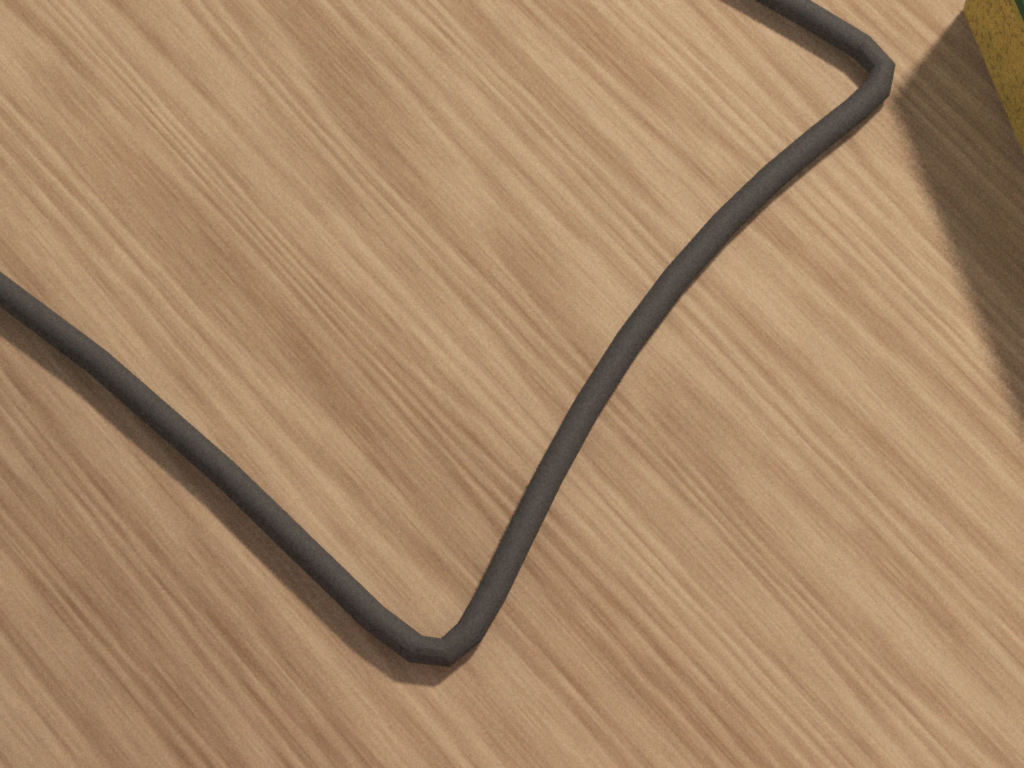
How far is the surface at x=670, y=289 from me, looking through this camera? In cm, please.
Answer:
57.8 cm
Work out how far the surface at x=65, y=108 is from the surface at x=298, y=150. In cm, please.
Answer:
5.4 cm
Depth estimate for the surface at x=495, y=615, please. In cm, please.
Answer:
55.0 cm
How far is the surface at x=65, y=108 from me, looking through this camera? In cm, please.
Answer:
60.2 cm
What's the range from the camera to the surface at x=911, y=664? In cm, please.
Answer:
55.0 cm
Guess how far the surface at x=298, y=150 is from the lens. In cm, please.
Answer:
59.8 cm
